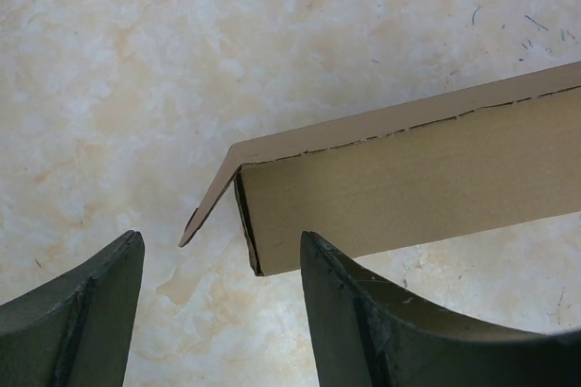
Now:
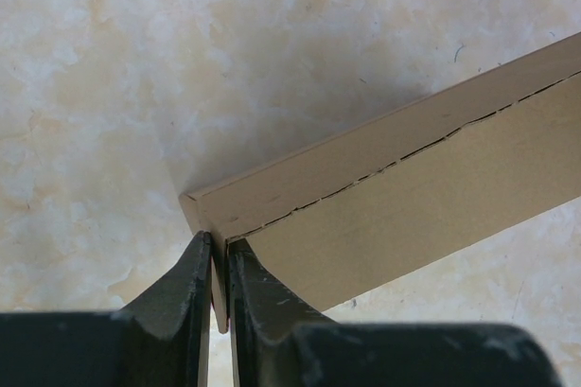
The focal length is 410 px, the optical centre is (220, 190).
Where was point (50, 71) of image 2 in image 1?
[89, 105]
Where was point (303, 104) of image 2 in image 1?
[318, 94]
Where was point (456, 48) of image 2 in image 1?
[472, 11]
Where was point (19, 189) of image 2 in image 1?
[73, 209]
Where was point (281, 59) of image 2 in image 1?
[290, 56]
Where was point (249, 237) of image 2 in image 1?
moved
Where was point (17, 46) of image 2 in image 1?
[61, 90]
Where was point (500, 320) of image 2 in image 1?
out of view
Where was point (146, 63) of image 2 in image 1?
[167, 84]
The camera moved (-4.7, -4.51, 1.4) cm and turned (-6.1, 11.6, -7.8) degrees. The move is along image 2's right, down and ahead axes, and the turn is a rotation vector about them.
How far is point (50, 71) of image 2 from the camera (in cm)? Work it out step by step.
Match in image 1: (89, 105)
Lens distortion: small
Corrected for the turn = (89, 105) rotated by (6.1, -11.6, 7.8) degrees = (2, 23)
Parallax in x = 2 − 50 = -48 px
Pixels from centre = 2 − 220 = -218 px
Depth = (focal length × move right − pixels from centre × move ahead) / parallax = (410 × (-4.7) − (-218) × 1.4) / (-48) = (-1927 − (-305.2)) / (-48) = -1621.8 / (-48) = 33.8 cm
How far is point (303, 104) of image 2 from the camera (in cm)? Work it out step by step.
Match in image 1: (318, 94)
Lens distortion: small
Corrected for the turn = (318, 94) rotated by (6.1, -11.6, 7.8) degrees = (250, 59)
Parallax in x = 250 − 303 = -53 px
Pixels from centre = 250 − 220 = 30 px
Depth = (focal length × move right − pixels from centre × move ahead) / parallax = (410 × (-4.7) − 30 × 1.4) / (-53) = (-1927 − 42) / (-53) = -1969 / (-53) = 37.2 cm
